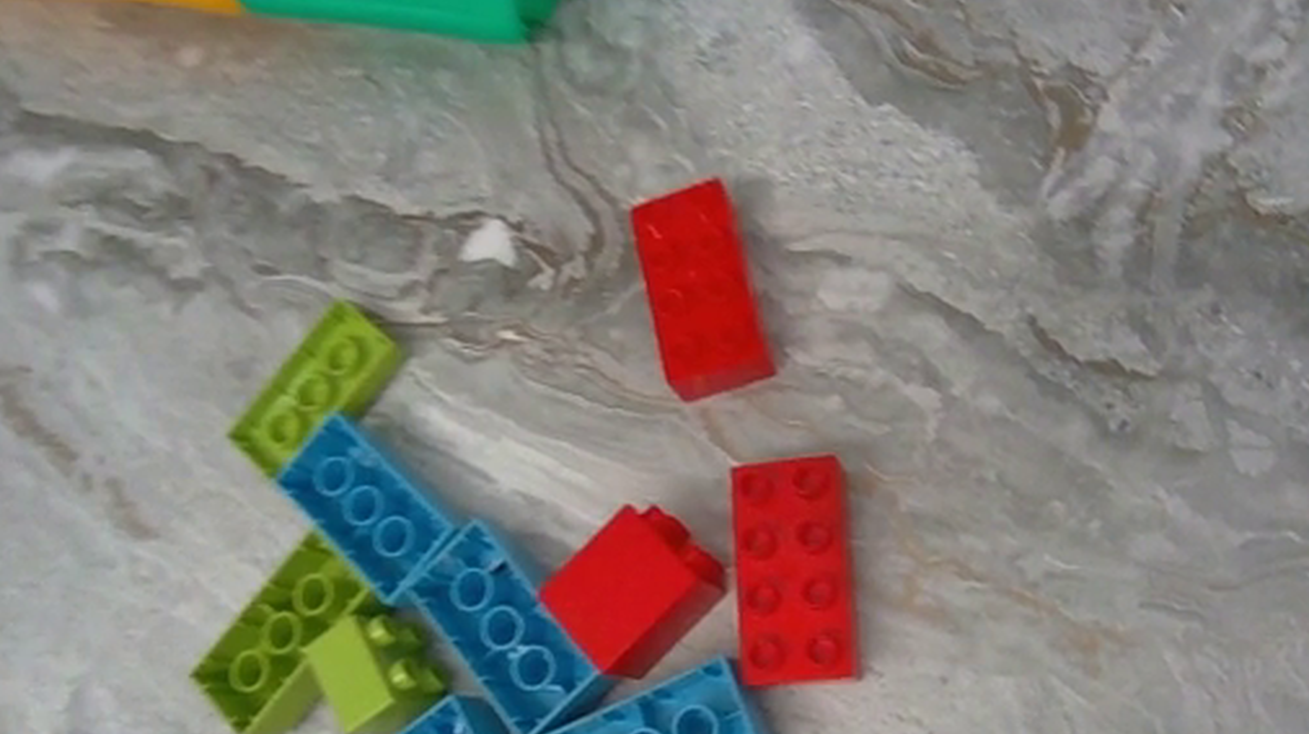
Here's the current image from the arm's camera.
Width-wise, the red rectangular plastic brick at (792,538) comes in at 32 millimetres.
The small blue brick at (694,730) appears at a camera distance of 286 millimetres.
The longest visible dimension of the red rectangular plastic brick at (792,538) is 63 millimetres.
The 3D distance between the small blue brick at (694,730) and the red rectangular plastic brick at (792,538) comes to 61 millimetres.
